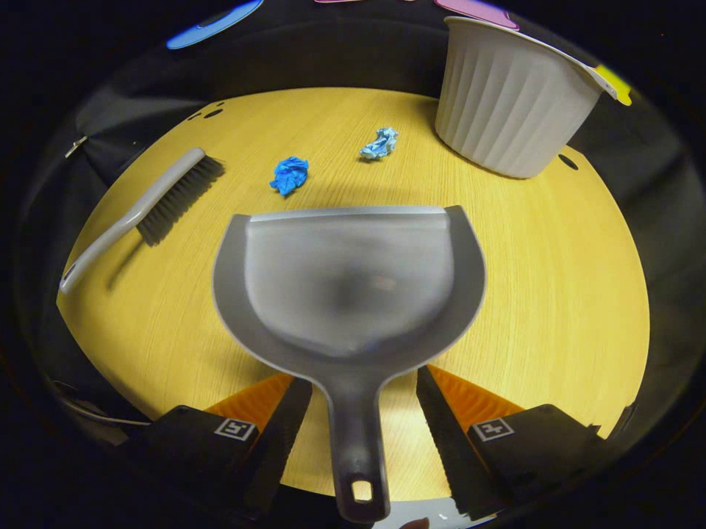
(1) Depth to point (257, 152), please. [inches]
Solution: 11.1 in
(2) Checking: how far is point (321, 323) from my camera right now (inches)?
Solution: 6.6 in
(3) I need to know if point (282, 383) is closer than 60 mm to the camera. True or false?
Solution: False
